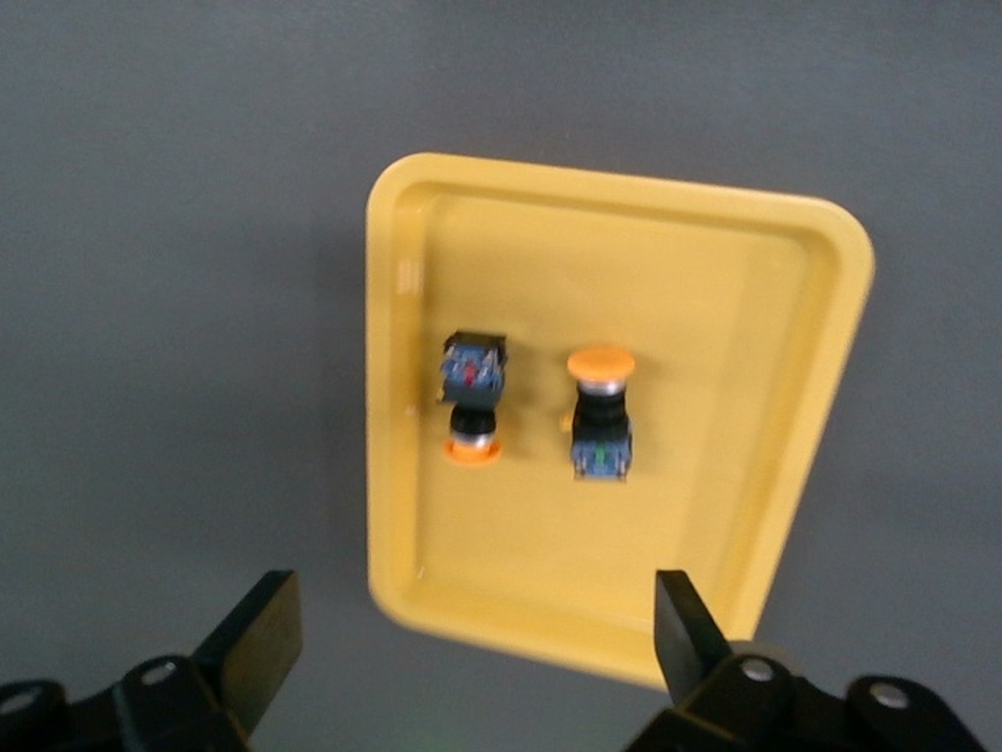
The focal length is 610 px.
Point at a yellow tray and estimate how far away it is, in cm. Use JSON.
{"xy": [705, 267], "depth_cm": 33.8}
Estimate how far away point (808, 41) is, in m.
0.292
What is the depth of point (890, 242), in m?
0.315
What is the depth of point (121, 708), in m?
0.098
